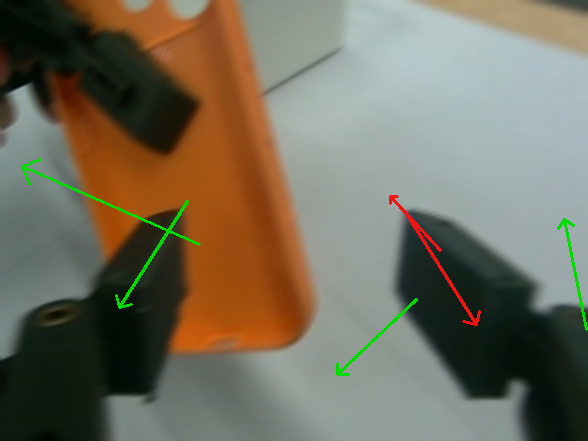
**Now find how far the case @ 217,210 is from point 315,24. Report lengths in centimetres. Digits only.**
27.3

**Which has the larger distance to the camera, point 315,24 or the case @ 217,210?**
point 315,24

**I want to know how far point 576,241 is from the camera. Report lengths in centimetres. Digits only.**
25.2

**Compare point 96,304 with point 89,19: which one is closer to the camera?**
point 96,304

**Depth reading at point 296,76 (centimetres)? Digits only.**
38.1

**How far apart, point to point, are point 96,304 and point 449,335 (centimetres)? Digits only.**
6.9

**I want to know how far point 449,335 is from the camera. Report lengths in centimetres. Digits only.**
8.5

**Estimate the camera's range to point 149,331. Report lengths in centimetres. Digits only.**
7.0

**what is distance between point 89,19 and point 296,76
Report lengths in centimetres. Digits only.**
26.0

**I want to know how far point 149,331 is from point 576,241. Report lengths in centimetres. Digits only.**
26.5

